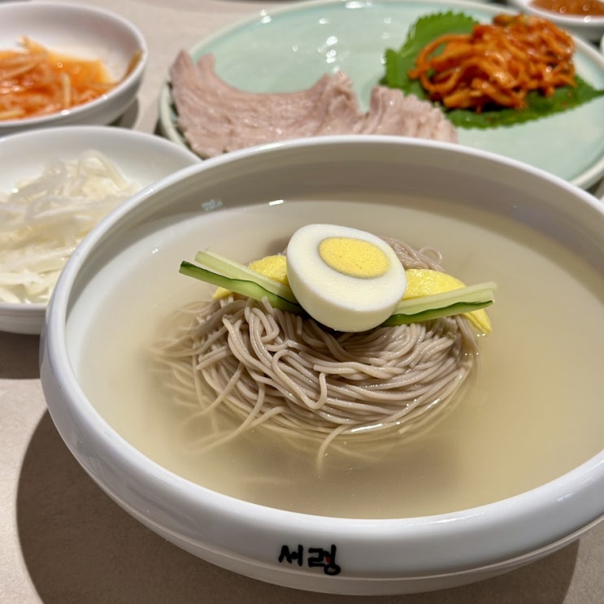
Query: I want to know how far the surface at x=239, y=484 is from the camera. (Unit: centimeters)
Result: ~36.0 cm
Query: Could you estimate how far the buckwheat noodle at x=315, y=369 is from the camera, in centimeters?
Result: ~38.2 cm
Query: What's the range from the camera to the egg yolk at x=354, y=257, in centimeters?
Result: ~37.5 cm
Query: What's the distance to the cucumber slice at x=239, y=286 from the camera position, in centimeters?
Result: ~37.8 cm
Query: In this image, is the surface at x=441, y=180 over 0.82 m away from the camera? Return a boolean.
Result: false
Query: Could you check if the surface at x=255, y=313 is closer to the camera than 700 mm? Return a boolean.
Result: true
